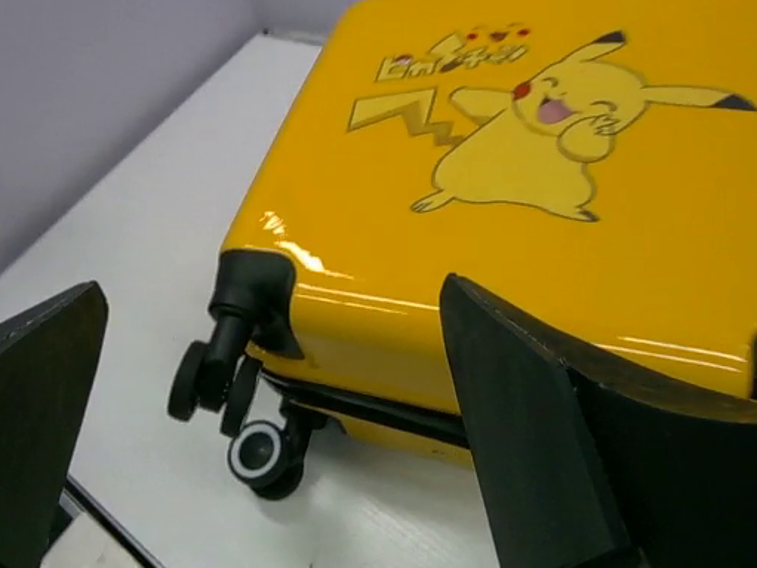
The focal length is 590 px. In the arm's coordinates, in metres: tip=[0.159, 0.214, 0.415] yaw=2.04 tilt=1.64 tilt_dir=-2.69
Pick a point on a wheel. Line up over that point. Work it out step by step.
Wheel: pixel (181, 404)
Spot straight below the gripper: (375, 508)
Gap right in the image ≈ -0.120 m
Gap up in the image ≈ 0.081 m
Image right, in the arm's axes = (cos(yaw), sin(yaw)) = (cos(2.04), sin(2.04)) = (-0.452, 0.892)
Image up, in the arm's axes = (-sin(yaw), cos(yaw)) = (-0.892, -0.452)
Move = gap right × image right + gap up × image up = -0.120 × (-0.452, 0.892) + 0.081 × (-0.892, -0.452) = (-0.018, -0.144) m
Target = tip + move = (0.159, 0.214) + (-0.018, -0.144) = (0.141, 0.070) m
Distance to move = √((-0.018)² + (-0.144)²) = 0.145 m
Lined up already (within 0.02 m)? 0.145 ≥ 0.02, so no
